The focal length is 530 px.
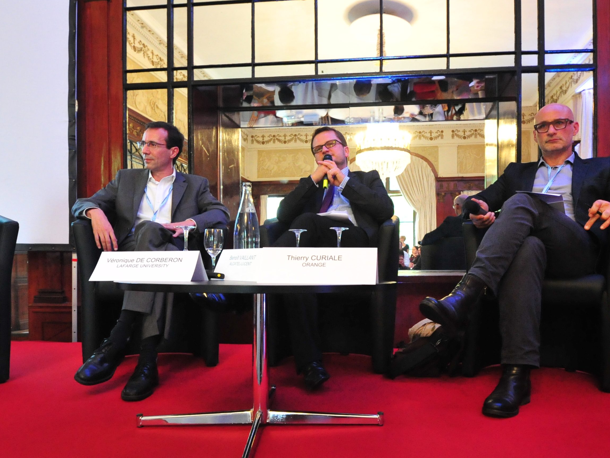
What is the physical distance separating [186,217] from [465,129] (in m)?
7.55

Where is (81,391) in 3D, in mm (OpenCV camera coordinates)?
(-807, 595, 1944)

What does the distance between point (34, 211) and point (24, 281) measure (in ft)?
2.81

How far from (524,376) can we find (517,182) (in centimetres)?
95

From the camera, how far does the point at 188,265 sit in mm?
1361

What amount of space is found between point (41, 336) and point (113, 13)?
7.76ft

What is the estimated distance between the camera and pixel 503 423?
4.77 ft

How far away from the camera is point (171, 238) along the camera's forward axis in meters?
2.12

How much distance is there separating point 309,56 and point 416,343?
4.67m

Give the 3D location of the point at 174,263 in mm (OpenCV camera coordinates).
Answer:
(-333, 93, 1387)

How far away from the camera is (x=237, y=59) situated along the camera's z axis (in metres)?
4.36

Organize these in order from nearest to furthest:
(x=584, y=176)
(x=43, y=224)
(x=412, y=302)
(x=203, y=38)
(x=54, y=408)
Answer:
(x=54, y=408)
(x=584, y=176)
(x=412, y=302)
(x=43, y=224)
(x=203, y=38)

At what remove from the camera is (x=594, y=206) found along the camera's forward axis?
177 cm

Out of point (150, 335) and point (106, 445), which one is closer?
point (106, 445)

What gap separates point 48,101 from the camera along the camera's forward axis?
3.81 m

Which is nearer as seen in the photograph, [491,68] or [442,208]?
[491,68]

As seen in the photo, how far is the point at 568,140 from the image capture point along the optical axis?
217 centimetres

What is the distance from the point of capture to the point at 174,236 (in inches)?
83.1

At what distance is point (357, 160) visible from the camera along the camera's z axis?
7.93 m

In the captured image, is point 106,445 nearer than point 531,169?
Yes

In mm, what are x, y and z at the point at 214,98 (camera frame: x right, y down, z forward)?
(-714, -1033, 4432)

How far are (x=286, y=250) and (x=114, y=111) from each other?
3096 millimetres

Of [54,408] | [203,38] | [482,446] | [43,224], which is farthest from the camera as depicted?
[203,38]
